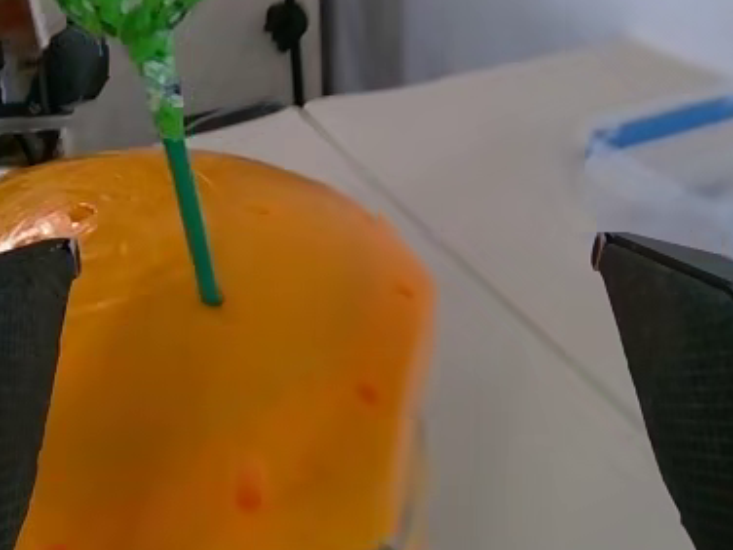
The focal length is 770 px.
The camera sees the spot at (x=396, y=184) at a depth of 0.640 m.
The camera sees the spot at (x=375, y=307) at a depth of 0.163 m.
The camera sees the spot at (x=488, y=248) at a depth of 0.552 m.
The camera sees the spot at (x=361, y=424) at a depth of 0.142 m.
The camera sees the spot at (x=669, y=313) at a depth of 0.090 m.
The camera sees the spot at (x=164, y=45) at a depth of 0.128 m.
